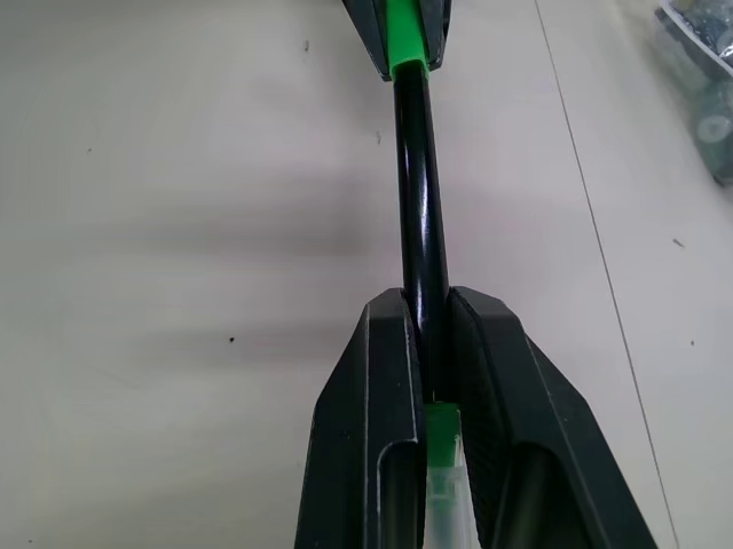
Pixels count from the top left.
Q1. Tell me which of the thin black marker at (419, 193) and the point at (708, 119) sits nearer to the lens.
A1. the thin black marker at (419, 193)

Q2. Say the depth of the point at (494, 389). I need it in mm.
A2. 64 mm

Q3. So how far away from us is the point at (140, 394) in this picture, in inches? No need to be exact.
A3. 6 in

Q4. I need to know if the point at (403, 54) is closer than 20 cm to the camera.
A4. yes

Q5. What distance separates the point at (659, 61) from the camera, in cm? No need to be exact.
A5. 38 cm

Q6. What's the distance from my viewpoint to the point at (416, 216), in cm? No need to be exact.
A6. 10 cm

